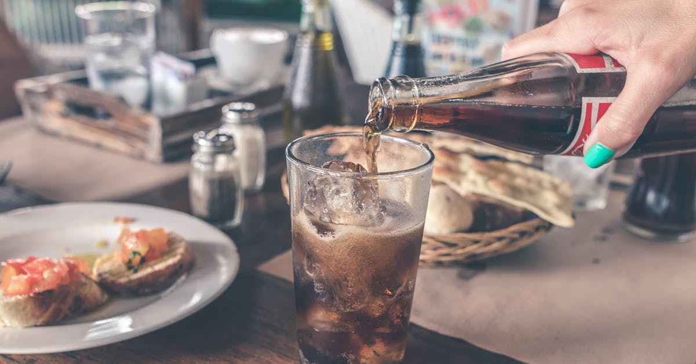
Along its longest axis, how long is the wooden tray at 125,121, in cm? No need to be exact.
28 centimetres
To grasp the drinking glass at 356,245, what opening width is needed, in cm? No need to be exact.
8 centimetres
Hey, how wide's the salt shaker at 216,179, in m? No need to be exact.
0.05 metres
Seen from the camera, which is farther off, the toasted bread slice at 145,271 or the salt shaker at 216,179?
the salt shaker
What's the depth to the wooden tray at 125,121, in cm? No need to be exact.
103 centimetres
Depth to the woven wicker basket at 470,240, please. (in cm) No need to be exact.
74 centimetres
